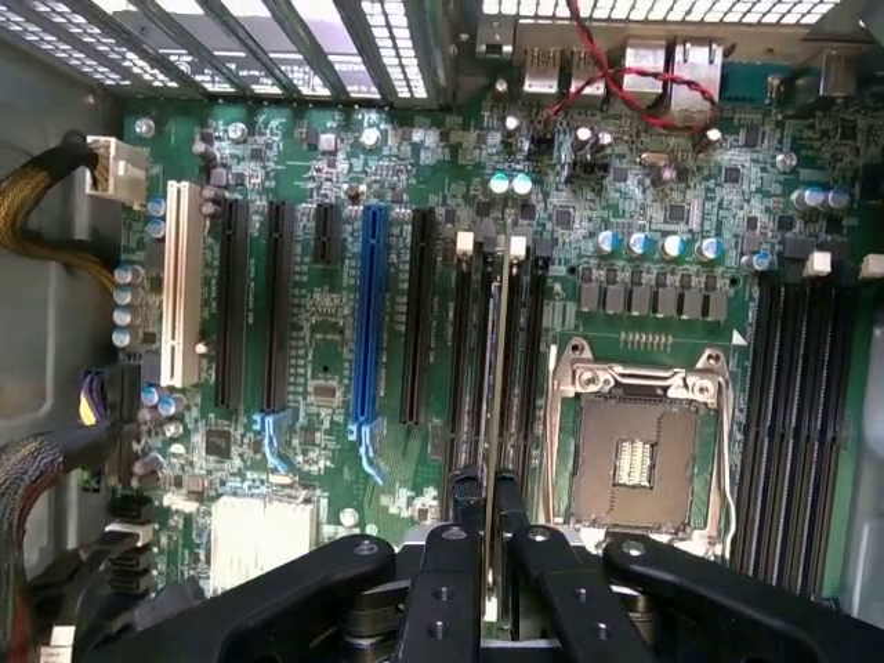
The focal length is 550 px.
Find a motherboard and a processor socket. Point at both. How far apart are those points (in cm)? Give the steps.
Motherboard: at (319, 359), depth: about 23.8 cm
Processor socket: at (634, 455), depth: about 22.9 cm
Offset in the image plane: about 14.1 cm
Depth offset = 23.8 - 22.9 = 0.9 cm
Total distance = sqrt(offset in the image plane^2 + depth offset^2) = sqrt(14.1^2 + 0.9^2) = 14.1 cm
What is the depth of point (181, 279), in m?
0.225
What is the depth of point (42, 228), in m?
0.206
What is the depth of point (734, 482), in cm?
22.9
